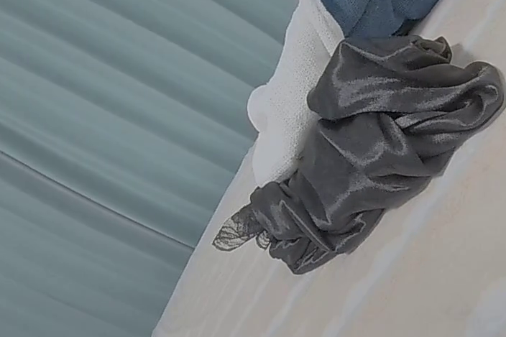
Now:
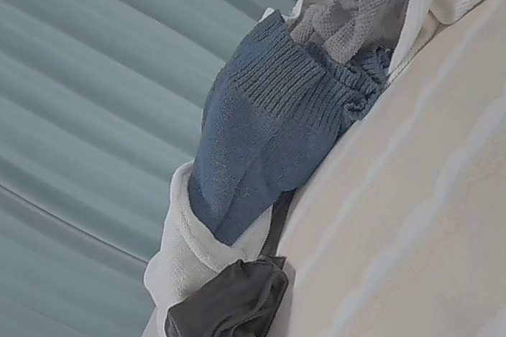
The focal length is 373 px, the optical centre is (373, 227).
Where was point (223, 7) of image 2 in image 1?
out of view
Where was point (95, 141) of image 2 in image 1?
[117, 111]
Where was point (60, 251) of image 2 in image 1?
[76, 230]
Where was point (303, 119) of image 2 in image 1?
out of view
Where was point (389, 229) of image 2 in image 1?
out of view
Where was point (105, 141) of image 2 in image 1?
[127, 110]
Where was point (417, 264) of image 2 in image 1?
out of view
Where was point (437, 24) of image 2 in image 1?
out of view
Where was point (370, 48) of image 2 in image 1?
out of view
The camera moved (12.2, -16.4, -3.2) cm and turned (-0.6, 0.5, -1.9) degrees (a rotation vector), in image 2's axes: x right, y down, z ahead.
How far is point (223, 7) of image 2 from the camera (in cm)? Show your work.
Same point in image 1: out of view, so can't triangulate
Depth ≈ 124.1 cm
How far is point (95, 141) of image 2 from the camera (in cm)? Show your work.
Same point in image 1: (117, 111)
Lens distortion: too large to triangulate
Depth ≈ 132.8 cm
